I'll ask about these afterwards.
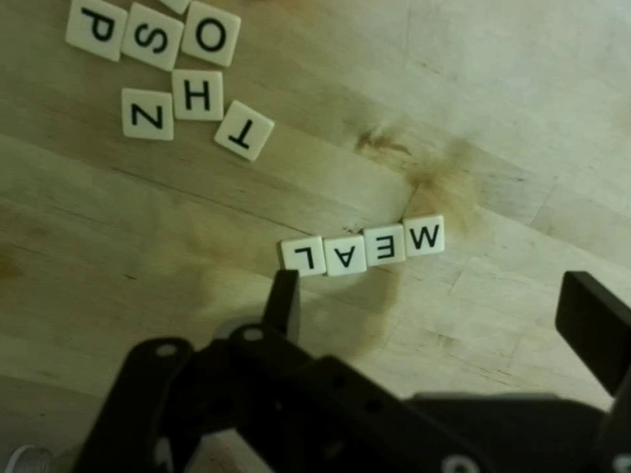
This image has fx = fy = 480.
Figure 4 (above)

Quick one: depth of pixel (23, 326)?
Maybe 229 mm.
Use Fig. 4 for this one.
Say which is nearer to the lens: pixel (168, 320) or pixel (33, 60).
Pixel (33, 60) sits closer.
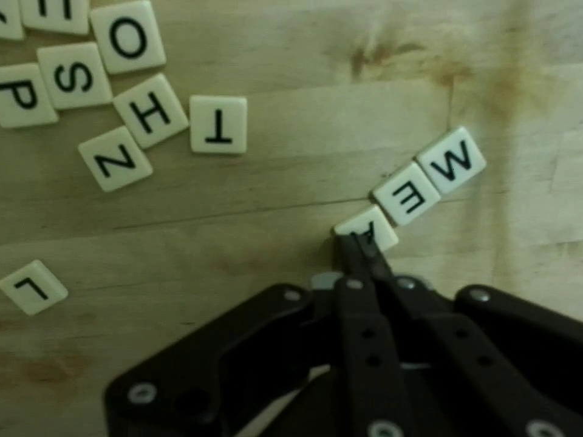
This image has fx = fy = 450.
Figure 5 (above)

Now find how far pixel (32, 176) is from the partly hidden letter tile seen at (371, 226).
Close to 124 mm.
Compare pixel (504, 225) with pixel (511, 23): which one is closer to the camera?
That would be pixel (511, 23).
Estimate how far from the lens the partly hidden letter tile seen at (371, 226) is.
It's about 171 mm away.
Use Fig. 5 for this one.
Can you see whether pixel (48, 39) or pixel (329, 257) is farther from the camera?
pixel (329, 257)
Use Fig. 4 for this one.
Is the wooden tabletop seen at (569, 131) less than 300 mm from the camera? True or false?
True
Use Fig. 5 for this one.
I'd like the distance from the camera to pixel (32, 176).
The camera is 152 mm from pixel (32, 176).
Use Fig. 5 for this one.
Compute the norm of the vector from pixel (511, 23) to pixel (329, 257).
Roughly 100 mm in a straight line.
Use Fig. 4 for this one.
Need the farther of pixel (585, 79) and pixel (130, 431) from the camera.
Pixel (585, 79) sits farther back.
